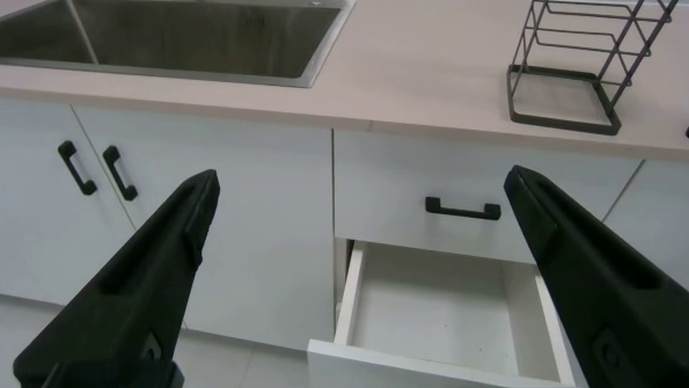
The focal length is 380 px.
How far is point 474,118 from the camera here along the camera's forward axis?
1.494 feet

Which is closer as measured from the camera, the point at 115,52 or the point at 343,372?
the point at 343,372

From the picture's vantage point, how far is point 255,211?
600mm

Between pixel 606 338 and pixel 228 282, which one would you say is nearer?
pixel 606 338

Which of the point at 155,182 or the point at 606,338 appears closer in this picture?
the point at 606,338

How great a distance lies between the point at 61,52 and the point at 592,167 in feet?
3.49

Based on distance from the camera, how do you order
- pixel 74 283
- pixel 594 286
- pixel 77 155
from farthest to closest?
1. pixel 74 283
2. pixel 77 155
3. pixel 594 286

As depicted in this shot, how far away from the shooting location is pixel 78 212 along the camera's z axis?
68.2 centimetres

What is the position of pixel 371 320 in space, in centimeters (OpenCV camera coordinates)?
(4.8, 23.1, 68.9)

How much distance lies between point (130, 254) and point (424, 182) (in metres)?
0.46

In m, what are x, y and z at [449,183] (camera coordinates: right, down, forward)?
(0.140, -0.014, 0.509)

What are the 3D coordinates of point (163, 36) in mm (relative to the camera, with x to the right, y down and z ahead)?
(-421, -367, 884)

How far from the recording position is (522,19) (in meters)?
0.77

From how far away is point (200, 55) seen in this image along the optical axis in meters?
0.90

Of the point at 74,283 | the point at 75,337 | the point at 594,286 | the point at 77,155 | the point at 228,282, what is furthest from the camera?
the point at 74,283

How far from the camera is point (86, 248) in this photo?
0.75m

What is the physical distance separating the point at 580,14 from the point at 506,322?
2.013ft

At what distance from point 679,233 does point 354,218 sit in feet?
1.42

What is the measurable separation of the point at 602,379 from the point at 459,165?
0.42 metres

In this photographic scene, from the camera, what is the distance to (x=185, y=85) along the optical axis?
1.681 ft

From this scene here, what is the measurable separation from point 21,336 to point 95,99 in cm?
90.4

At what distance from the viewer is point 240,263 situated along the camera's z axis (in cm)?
69.6

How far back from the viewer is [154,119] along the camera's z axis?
0.52 metres
